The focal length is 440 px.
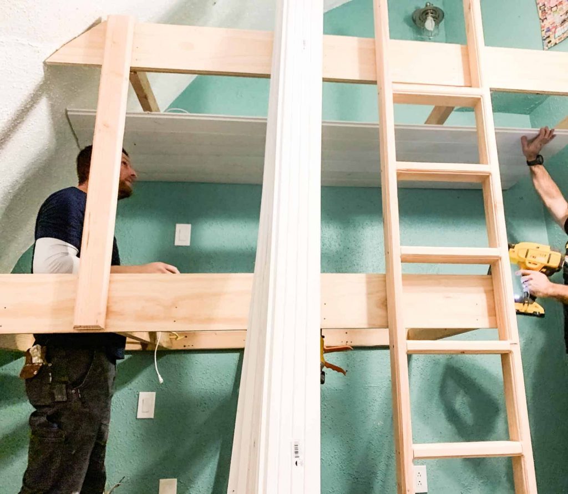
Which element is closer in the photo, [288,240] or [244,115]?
[288,240]

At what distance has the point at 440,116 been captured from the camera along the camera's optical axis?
79.6 inches

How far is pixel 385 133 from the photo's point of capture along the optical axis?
4.59ft

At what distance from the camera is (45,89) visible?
1.53m

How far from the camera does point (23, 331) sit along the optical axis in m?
1.18

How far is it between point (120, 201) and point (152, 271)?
1.23 metres

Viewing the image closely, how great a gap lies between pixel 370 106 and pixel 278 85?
166cm

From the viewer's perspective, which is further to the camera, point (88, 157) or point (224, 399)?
point (224, 399)

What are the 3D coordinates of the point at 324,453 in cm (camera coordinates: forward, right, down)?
(224, 21, 105)

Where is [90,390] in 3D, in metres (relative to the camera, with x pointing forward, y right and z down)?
(1.40, -0.62, 0.46)

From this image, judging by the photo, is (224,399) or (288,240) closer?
(288,240)

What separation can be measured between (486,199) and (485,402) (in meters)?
1.45

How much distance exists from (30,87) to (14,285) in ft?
2.23

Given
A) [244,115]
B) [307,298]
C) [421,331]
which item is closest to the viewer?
[307,298]

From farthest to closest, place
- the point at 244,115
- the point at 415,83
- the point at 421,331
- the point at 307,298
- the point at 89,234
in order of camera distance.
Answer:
the point at 244,115 → the point at 421,331 → the point at 415,83 → the point at 89,234 → the point at 307,298

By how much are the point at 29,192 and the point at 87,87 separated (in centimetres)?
48

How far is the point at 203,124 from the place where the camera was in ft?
6.24

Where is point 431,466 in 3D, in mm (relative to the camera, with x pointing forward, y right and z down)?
(2281, 764, 1139)

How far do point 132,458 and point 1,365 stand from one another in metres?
0.81

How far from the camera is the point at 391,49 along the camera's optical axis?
4.96 feet

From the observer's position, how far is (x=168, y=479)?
2.15m

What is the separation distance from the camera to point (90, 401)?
1.39m

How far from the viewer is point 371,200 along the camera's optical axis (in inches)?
102
